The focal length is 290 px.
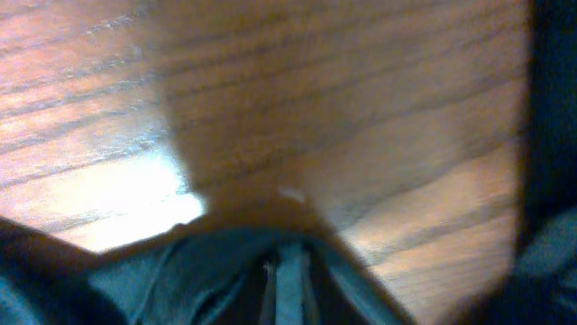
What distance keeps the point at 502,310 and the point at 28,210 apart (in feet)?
0.555

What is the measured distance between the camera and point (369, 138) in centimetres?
8.4

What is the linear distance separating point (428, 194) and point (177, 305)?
3.60 inches

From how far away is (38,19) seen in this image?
6.7cm

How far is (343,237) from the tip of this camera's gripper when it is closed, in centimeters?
2.2

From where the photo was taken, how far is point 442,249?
10.3 centimetres

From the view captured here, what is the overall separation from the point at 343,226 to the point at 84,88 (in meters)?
0.084

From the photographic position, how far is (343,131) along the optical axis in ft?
0.272

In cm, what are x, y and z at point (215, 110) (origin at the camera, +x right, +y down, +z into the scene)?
(-1.9, -1.4, 7.8)

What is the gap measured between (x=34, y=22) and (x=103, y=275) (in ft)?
0.250

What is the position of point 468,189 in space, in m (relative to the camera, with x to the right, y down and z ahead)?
(0.059, 0.009, 0.093)

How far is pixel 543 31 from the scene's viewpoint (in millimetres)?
74

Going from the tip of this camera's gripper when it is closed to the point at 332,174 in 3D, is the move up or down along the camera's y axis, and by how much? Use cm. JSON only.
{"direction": "up", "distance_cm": 3.1}

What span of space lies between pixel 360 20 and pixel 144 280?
0.103 meters

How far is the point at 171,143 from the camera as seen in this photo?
81 millimetres

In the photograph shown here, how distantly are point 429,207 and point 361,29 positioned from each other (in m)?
0.060

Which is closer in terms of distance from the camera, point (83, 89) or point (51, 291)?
point (83, 89)

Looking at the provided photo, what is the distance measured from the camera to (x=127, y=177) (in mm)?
84

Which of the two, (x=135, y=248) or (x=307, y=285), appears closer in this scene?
(x=307, y=285)

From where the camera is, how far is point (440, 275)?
0.109 metres

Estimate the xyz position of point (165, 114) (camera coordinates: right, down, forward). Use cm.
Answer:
(-3.2, -1.3, 7.8)

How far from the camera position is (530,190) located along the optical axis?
0.310 ft

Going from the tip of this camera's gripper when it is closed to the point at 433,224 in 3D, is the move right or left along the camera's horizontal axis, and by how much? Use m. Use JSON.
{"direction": "right", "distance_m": 0.050}

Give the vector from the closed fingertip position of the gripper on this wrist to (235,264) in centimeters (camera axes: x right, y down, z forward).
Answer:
(-1.6, -0.1, 0.1)
